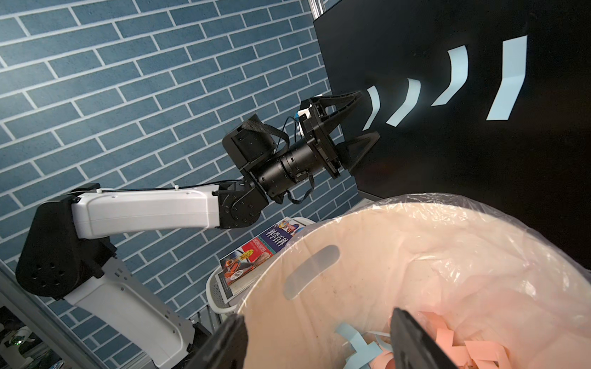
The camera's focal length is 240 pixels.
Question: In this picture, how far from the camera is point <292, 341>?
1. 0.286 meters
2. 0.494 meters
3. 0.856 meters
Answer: 1

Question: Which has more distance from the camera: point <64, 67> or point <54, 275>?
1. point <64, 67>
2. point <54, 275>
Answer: 1

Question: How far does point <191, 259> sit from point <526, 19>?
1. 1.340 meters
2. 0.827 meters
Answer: 2

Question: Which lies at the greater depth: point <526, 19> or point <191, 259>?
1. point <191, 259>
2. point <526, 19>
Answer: 1

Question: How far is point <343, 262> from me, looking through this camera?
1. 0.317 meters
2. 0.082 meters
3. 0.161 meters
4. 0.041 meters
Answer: 1

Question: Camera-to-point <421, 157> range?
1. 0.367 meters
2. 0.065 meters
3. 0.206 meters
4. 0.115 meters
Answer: 1

